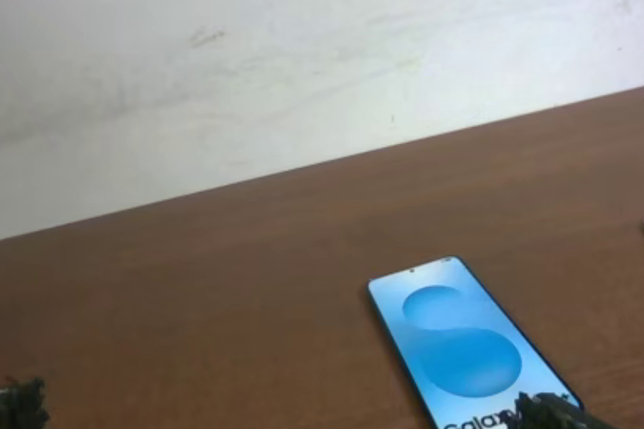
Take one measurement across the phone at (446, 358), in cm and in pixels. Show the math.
Real size ≈ 7.6 cm
Edges: (409, 377), (516, 326)
Size in pixels = √((516 − 409)² + (377 − 326)²) = 119 px
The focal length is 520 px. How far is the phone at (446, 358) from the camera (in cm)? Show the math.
Distance from the camera = focal length × real size ÷ size in pixels = 520 × 7.6 ÷ 119 = 33.2 cm
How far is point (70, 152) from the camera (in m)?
0.61
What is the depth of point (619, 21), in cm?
56.5
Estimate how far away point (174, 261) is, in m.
0.50
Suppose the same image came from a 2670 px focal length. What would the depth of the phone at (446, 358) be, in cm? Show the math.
Distance from the camera = focal length × real size ÷ size in pixels = 2670 × 7.6 ÷ 119 = 170.5 cm
